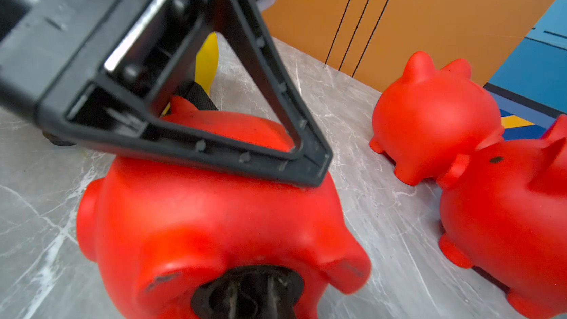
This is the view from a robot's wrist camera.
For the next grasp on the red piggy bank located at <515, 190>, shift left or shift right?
Right
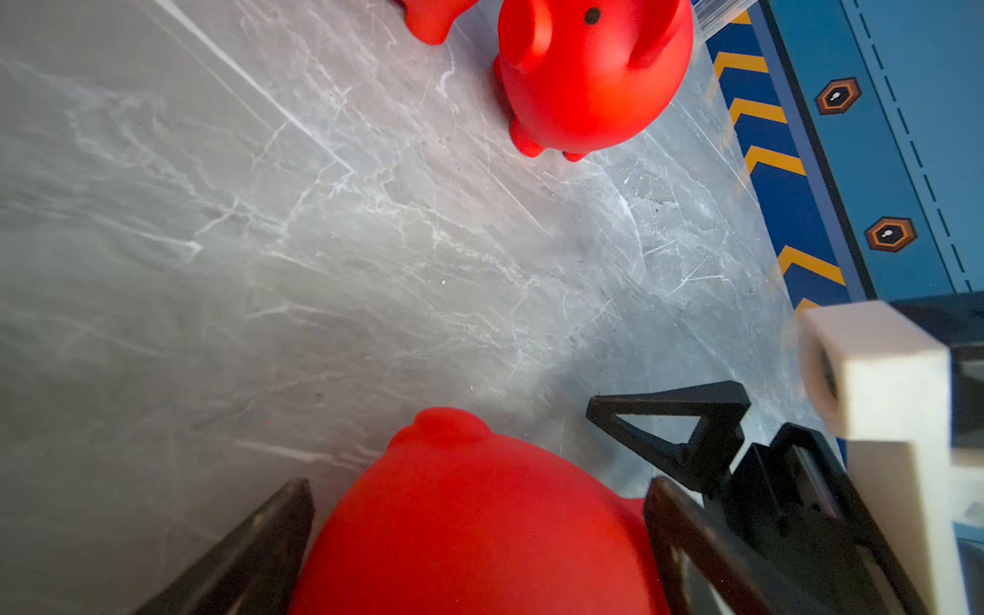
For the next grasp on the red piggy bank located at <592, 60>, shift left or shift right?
Right
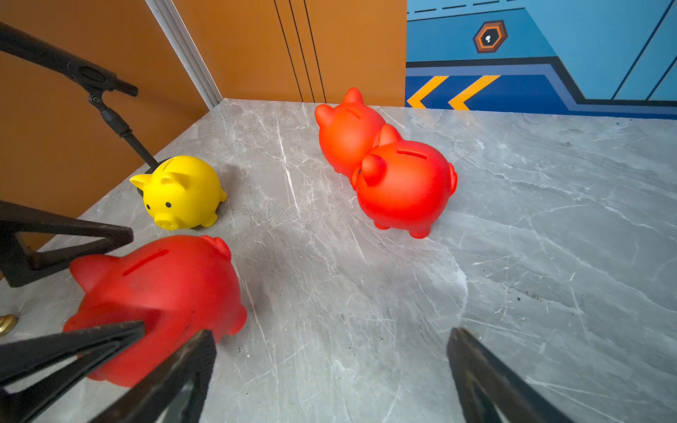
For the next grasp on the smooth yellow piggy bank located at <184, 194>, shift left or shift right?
Left
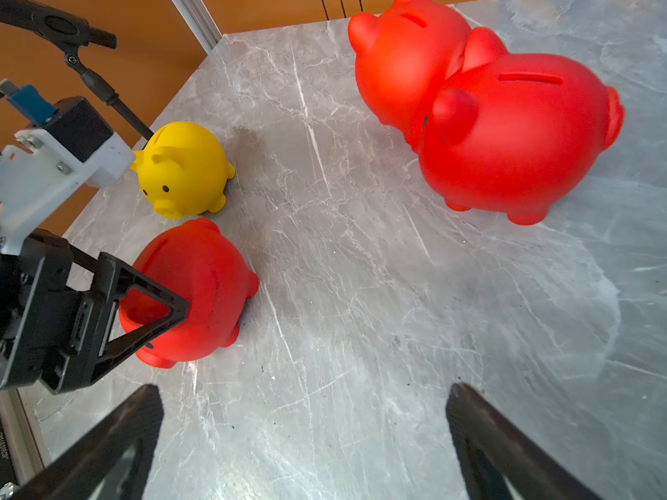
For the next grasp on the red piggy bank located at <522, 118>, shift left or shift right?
Right
